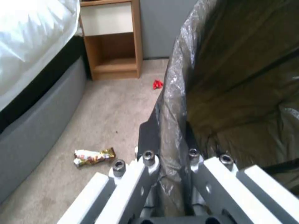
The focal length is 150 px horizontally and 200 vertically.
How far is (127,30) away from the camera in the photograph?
3.692ft

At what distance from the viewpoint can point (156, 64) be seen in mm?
1464

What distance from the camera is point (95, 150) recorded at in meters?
0.77

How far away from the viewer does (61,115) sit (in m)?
0.87

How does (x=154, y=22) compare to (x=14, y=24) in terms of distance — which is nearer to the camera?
(x=14, y=24)

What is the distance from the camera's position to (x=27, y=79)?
66.1cm

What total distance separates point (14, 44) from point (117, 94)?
2.066 feet

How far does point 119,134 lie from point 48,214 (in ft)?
1.31

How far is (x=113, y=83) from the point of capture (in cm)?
125.7

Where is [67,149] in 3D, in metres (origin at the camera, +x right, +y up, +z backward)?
(-0.415, -0.146, -0.783)

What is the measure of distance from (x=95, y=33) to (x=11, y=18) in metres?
0.60

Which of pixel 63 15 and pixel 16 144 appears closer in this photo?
pixel 16 144

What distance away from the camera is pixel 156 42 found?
4.868 feet

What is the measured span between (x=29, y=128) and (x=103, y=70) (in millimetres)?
708

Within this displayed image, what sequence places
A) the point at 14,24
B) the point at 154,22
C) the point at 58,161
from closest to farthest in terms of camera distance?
1. the point at 14,24
2. the point at 58,161
3. the point at 154,22

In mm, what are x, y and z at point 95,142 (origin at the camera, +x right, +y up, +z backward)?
(-280, -124, -808)

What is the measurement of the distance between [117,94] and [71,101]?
305mm

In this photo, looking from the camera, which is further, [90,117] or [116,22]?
[116,22]

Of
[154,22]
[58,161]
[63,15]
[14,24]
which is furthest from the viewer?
[154,22]

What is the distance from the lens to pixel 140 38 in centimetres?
137.1

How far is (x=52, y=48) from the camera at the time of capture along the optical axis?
788 millimetres

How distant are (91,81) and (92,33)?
0.960ft

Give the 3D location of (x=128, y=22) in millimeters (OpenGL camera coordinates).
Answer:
(-141, 475, -1103)
